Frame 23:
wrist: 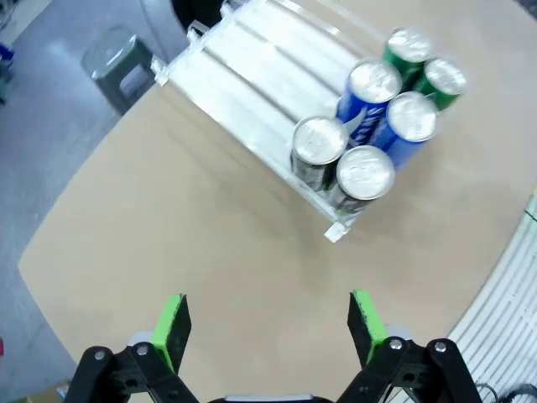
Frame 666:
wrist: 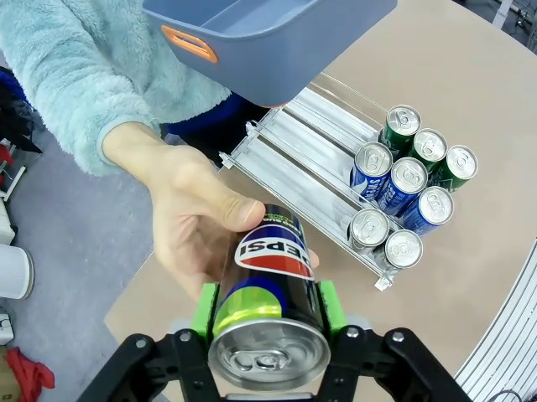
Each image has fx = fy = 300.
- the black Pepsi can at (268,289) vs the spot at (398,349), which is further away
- the black Pepsi can at (268,289)
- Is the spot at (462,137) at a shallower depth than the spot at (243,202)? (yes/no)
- no
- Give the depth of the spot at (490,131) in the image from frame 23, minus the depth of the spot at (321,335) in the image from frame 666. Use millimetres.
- 291 mm
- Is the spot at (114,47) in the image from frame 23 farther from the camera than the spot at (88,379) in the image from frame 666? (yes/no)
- no
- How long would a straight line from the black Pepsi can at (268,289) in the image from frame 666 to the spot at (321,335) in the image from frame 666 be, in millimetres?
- around 26 mm
